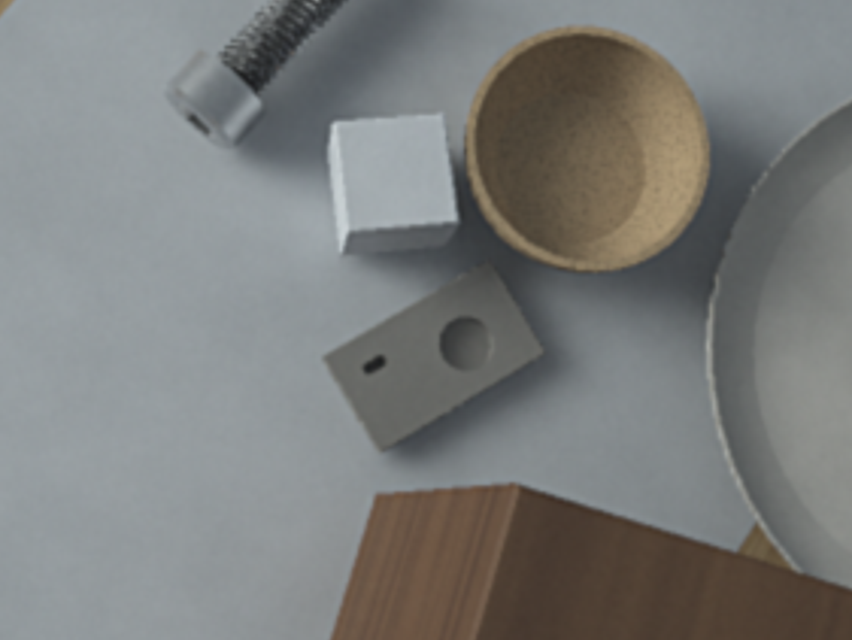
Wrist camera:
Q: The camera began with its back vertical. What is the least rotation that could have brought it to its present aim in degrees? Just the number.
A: 79
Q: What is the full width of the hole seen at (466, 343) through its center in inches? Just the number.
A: 0.8
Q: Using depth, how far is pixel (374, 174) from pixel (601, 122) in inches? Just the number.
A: 3.8
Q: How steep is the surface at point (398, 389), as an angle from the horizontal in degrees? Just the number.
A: 0
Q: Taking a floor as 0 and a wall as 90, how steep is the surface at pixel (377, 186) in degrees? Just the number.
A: 0
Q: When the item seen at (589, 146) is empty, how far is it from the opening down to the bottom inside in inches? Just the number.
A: 1.0
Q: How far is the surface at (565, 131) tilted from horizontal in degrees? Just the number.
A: 0
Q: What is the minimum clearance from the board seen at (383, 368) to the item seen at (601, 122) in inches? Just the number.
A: 0.4
